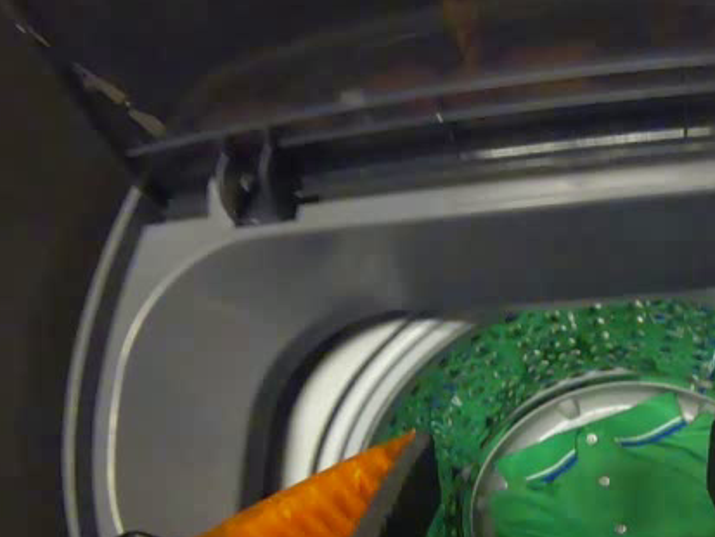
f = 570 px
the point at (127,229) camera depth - 252mm
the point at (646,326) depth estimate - 194mm
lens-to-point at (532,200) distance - 162mm
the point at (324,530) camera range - 110mm
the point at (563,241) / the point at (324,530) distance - 121mm
